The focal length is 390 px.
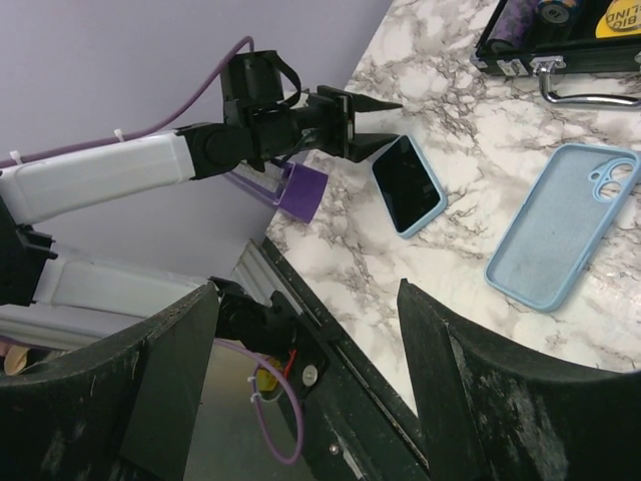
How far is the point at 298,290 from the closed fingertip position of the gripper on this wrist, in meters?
0.493

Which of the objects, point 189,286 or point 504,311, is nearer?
point 504,311

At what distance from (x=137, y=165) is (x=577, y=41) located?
1.431 ft

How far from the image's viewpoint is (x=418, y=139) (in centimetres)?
53.7

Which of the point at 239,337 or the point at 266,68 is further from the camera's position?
the point at 239,337

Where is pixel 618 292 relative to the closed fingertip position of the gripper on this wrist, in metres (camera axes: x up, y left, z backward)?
(-0.019, -0.234, -0.151)

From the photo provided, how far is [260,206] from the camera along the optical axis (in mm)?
812

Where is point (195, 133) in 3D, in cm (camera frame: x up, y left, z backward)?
(11.7, 13.7, -42.1)

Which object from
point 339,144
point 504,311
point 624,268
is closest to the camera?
point 624,268

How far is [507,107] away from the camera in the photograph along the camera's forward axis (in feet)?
1.446

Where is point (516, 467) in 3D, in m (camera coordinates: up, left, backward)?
(-0.037, -0.032, -0.064)

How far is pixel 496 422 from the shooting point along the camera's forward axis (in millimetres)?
66

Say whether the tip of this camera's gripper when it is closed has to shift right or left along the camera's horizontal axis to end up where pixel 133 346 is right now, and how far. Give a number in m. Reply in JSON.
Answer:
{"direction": "left", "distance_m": 0.037}

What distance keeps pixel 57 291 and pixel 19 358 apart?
1.936 metres

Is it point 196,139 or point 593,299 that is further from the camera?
point 196,139

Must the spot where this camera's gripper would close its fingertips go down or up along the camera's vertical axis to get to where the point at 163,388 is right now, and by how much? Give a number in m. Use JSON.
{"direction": "down", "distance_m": 0.017}

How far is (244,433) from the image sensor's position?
1.998 feet

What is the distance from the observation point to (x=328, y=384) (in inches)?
20.05

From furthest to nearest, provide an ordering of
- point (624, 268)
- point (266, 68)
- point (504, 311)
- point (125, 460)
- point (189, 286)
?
point (189, 286) > point (266, 68) > point (504, 311) > point (624, 268) > point (125, 460)

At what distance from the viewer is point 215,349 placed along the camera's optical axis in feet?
2.568

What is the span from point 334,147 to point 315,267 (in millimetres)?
191

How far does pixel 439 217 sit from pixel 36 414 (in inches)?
17.61

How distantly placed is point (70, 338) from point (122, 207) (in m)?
0.261

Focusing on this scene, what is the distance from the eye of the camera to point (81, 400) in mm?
65

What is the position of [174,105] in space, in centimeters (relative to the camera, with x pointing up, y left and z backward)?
(23.4, 25.4, -66.8)

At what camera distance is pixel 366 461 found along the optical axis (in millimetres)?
423

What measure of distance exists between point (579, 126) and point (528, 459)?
0.401 meters
